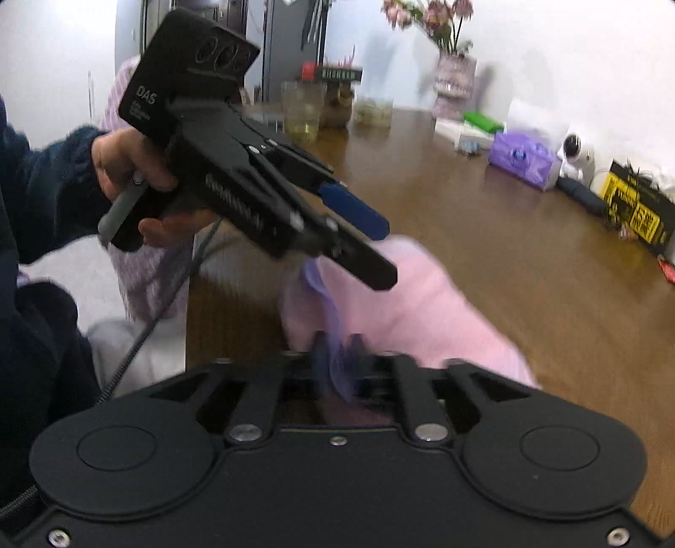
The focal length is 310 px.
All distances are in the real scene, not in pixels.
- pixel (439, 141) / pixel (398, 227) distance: 46.3 centimeters
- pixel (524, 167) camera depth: 51.7 centimeters
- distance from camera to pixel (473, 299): 24.9 centimeters
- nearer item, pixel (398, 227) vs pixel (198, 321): pixel (198, 321)
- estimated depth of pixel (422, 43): 114.7 centimeters
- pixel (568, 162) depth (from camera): 57.1 centimeters
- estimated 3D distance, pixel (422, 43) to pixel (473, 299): 140.0 centimeters
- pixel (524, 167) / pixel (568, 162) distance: 19.4 centimeters
